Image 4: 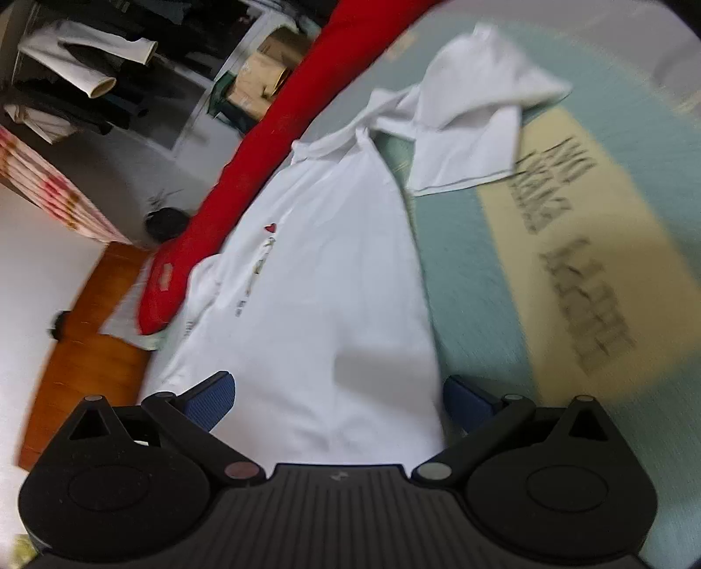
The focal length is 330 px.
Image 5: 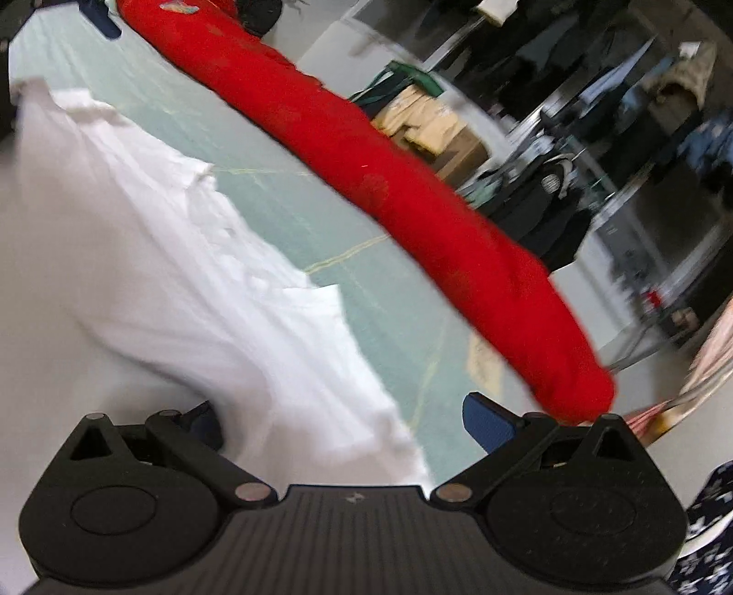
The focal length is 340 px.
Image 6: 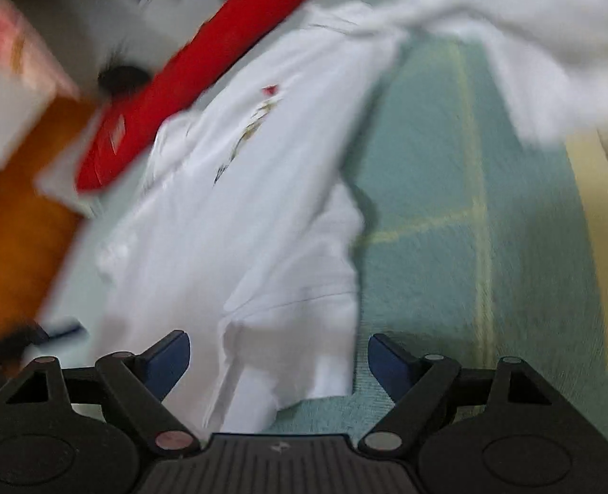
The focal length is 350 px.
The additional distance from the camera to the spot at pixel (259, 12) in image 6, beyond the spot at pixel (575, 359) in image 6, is 53 centimeters.
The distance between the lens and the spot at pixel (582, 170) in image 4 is 11 centimeters.
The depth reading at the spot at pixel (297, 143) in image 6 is 28 centimeters.
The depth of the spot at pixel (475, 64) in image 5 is 164 centimeters.
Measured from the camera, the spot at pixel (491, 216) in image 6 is 14 centimeters away.
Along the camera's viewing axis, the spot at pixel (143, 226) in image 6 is 48 centimeters out.
